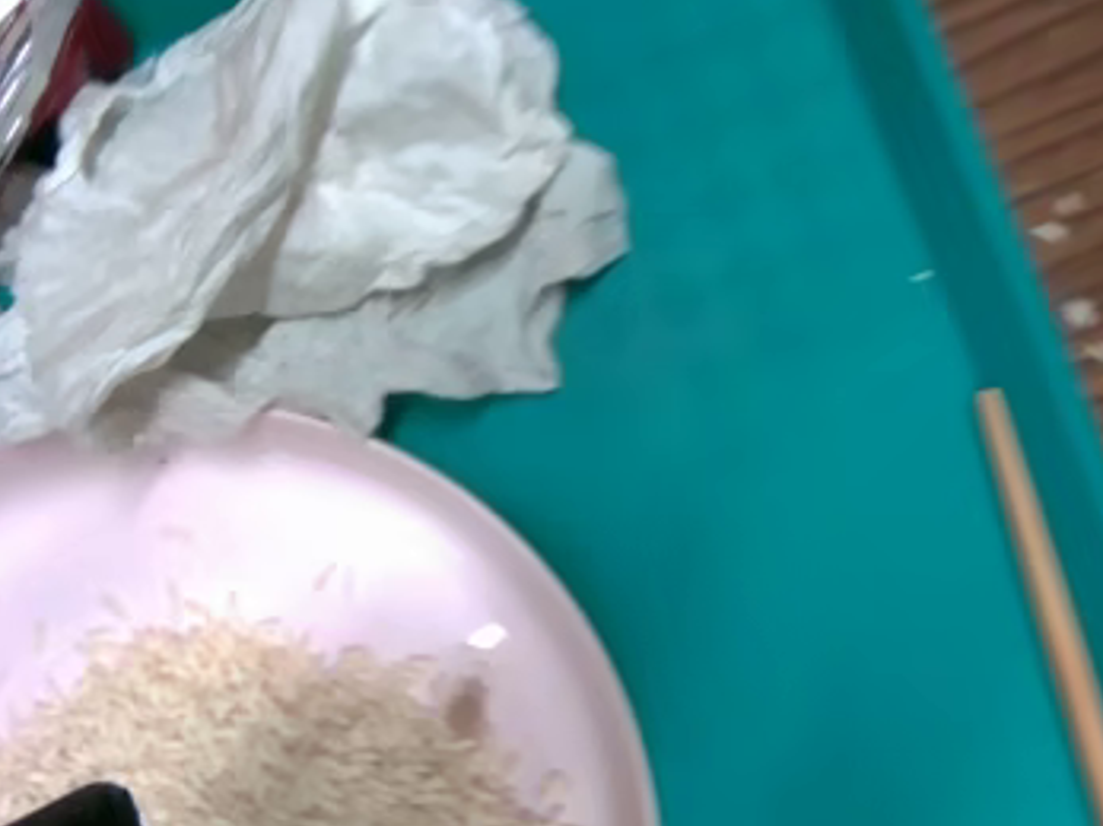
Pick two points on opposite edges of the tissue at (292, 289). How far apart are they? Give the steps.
Actual size: about 9.0 cm
Endpoints: (169, 49), (365, 430)
Size in pixels = sqrt((365 - 169)^2 + (430 - 49)^2) = 428 px
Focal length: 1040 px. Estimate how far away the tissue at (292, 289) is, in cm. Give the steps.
Depth = focal length * actual size / size in pixels = 1040 * 9.0 / 428 = 21.9 cm
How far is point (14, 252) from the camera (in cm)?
20.2
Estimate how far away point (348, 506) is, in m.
0.213
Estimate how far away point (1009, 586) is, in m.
0.235
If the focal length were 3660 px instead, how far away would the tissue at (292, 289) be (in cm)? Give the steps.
Depth = focal length * actual size / size in pixels = 3660 * 9.0 / 428 = 77.0 cm
